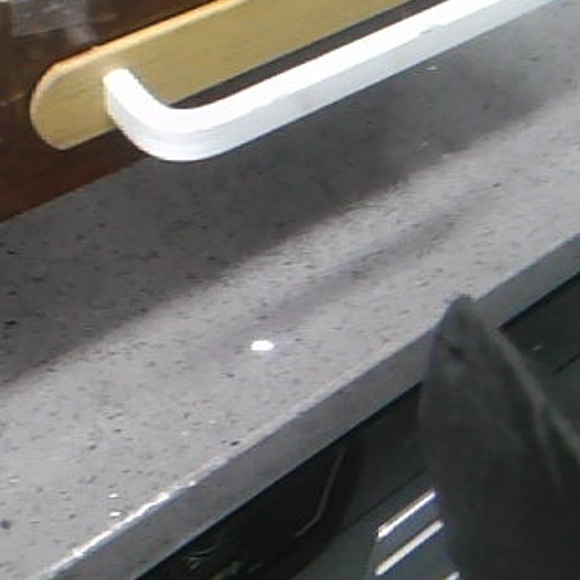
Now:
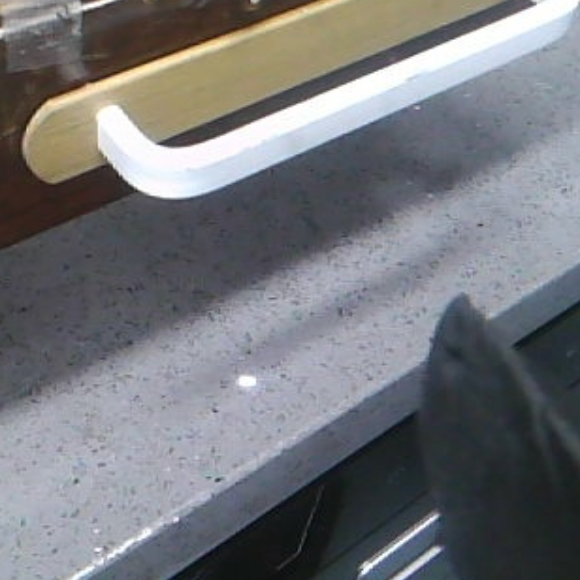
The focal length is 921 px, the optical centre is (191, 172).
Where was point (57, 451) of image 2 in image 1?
[73, 418]
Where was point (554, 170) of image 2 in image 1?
[572, 127]
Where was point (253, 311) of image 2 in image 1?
[268, 276]
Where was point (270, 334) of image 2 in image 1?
[285, 298]
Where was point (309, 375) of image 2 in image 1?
[326, 339]
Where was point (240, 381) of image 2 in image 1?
[255, 346]
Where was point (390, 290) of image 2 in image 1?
[407, 253]
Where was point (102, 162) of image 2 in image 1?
[111, 127]
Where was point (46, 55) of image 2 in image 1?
[51, 18]
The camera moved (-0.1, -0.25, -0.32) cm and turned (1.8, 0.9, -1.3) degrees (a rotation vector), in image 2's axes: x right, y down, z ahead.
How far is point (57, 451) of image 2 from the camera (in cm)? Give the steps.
Same point in image 1: (73, 418)
Lens distortion: small
Without the rotation = (73, 418) rotated by (-1.8, -0.9, 1.3) degrees = (51, 447)
Parallax in x = 51 − 57 = -6 px, too small to triangulate
Depth ≈ 34.3 cm
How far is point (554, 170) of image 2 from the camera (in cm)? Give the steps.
Same point in image 1: (572, 127)
Lens distortion: small
Without the rotation = (572, 127) rotated by (-1.8, -0.9, 1.3) degrees = (555, 165)
Parallax in y = 165 − 170 = -5 px, too small to triangulate
Depth ≈ 44.9 cm
